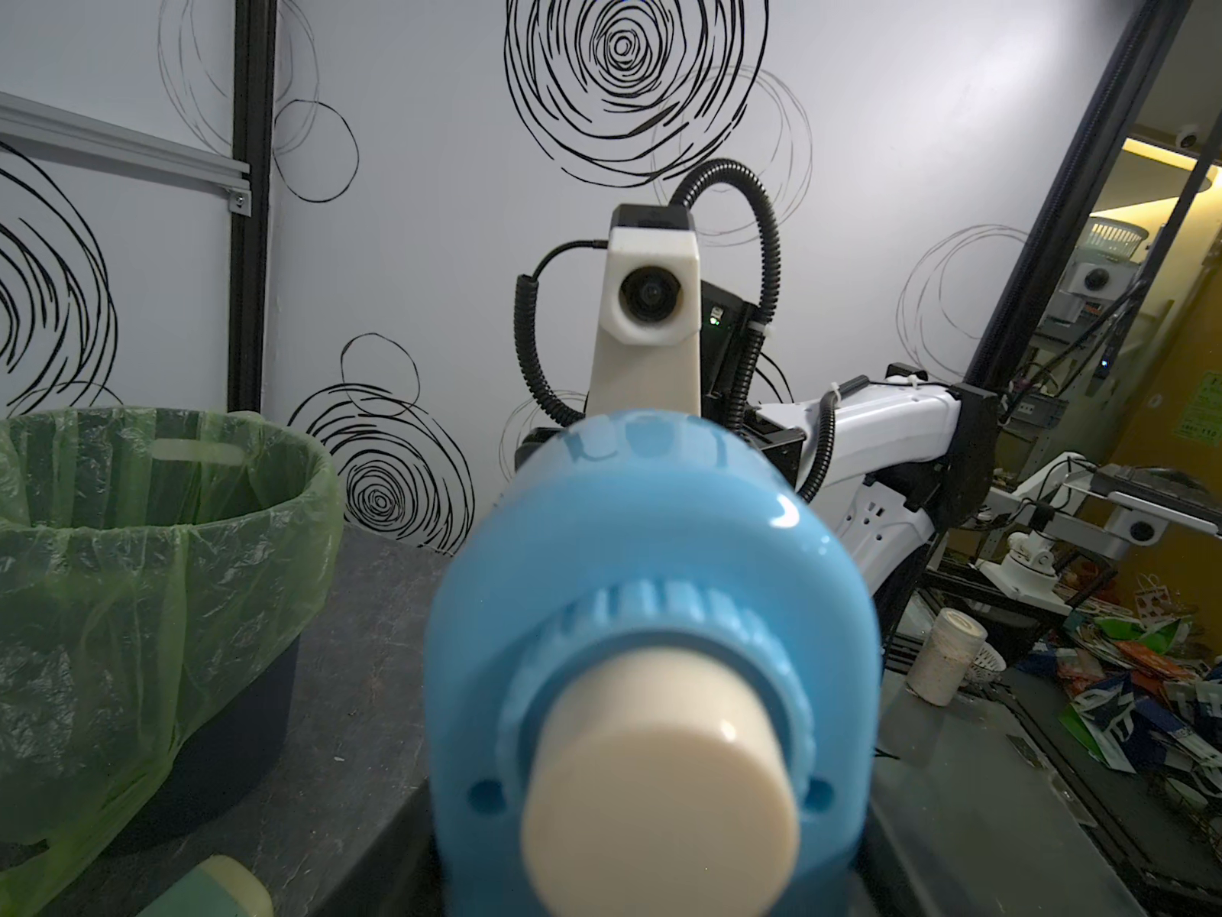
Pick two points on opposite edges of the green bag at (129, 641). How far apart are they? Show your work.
True size: about 26.7 cm
Edge pixels: (129, 408), (129, 820)
Size in pixels = 820 - 408 = 412 px
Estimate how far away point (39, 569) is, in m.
0.25
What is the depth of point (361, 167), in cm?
68.4
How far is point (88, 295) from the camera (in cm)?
54.9
